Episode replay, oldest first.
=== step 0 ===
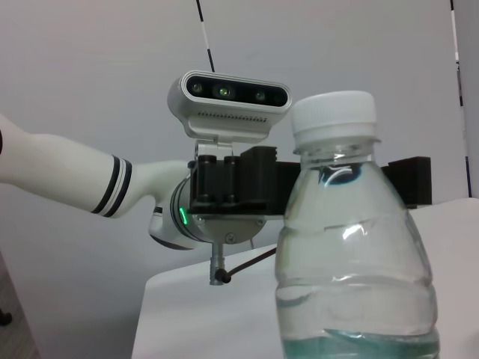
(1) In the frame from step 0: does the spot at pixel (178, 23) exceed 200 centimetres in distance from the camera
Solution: no
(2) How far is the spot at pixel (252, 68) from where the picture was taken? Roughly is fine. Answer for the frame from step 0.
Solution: approx. 74 centimetres
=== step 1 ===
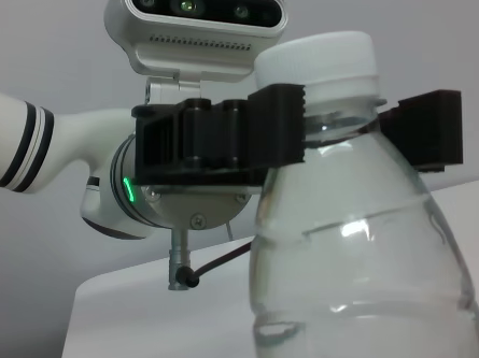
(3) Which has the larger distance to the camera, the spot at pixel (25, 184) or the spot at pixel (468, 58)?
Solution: the spot at pixel (468, 58)
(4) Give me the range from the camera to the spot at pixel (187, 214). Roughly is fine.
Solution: approx. 31 centimetres
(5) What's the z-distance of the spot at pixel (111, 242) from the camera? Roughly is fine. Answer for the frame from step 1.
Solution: approx. 77 centimetres
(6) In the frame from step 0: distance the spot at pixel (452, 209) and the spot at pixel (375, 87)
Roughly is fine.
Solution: approx. 25 centimetres
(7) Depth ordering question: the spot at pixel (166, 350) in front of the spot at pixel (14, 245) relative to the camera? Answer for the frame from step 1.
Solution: yes
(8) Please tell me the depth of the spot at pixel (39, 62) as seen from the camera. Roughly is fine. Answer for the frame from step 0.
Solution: approx. 69 centimetres
